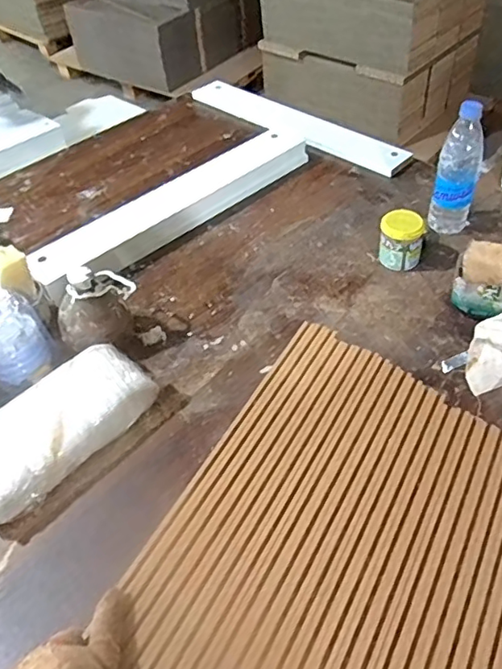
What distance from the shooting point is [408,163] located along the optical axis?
1031 mm

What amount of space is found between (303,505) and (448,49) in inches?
87.08

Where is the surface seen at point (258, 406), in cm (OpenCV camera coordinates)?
(1.0, 7.9, 61.8)

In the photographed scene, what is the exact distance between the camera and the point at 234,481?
1.828ft

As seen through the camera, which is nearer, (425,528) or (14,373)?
(425,528)

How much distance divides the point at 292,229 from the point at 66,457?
0.503 m

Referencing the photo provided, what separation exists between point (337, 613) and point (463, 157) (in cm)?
65.5

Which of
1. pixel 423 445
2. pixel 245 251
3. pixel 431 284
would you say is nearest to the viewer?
pixel 423 445

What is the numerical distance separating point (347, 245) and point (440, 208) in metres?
0.162

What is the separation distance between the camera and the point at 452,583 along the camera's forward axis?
1.539 feet

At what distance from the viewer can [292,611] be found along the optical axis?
48.0 centimetres

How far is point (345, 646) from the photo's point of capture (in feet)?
1.489

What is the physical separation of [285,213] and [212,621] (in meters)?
0.668

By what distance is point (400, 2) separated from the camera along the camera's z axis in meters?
1.883

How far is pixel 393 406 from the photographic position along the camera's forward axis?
59.7cm

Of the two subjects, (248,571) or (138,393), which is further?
(138,393)

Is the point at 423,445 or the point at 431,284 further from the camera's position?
the point at 431,284

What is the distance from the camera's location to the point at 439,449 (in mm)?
558

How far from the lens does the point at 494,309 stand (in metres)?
0.721

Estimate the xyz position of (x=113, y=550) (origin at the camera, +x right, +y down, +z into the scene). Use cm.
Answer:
(-13.8, 22.1, 59.7)

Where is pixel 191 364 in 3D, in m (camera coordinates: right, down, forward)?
(-0.076, 0.039, 0.760)

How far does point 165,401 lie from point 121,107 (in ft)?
7.380

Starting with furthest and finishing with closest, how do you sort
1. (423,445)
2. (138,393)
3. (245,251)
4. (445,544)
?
1. (245,251)
2. (138,393)
3. (423,445)
4. (445,544)
